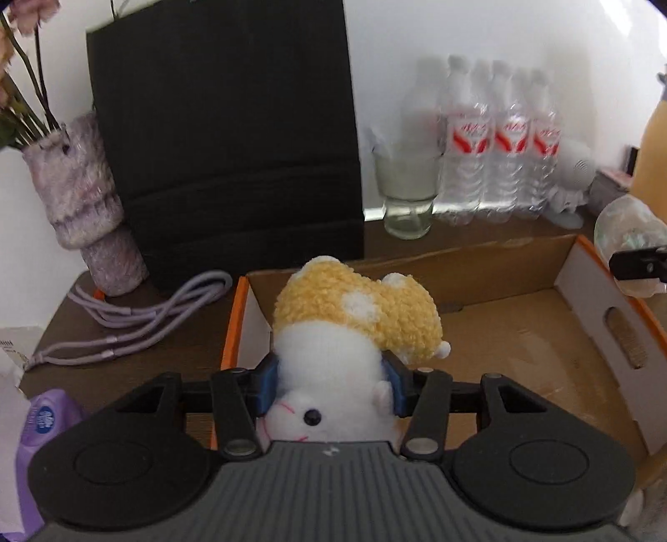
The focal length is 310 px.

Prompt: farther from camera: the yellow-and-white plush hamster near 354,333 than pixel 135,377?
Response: nope

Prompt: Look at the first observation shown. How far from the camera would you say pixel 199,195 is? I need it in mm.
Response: 281 mm

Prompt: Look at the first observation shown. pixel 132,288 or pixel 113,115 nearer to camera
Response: pixel 113,115

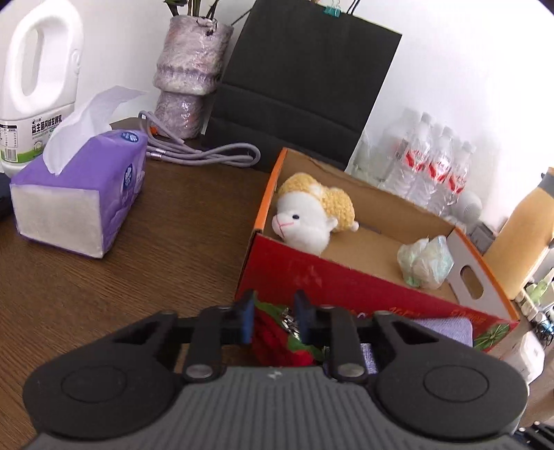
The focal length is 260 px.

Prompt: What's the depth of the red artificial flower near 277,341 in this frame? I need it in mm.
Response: 140 mm

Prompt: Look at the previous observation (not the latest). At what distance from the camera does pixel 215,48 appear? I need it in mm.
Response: 197 mm

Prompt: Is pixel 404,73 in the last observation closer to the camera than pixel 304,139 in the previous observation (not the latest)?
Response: nope

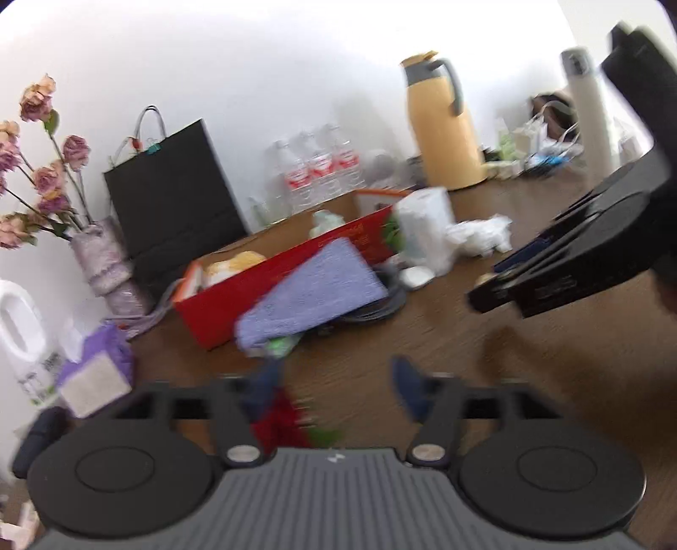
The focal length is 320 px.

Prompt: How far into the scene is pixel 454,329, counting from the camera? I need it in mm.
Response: 241 mm

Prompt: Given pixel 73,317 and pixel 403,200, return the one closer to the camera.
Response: pixel 403,200

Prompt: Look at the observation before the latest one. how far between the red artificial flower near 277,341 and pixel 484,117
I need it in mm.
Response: 659 mm

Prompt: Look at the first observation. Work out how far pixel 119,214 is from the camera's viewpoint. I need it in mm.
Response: 300 mm

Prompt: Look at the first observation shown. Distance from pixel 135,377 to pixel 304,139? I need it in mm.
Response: 280 mm

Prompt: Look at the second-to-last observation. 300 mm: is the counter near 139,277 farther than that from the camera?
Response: nope

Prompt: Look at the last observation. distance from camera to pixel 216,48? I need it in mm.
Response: 566 mm

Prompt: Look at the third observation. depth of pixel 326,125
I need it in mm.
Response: 686 mm

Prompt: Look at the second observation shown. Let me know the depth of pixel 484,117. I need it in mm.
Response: 419 mm

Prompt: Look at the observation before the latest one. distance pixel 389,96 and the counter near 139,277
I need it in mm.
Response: 538 mm

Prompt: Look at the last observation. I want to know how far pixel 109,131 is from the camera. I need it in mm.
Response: 544 mm

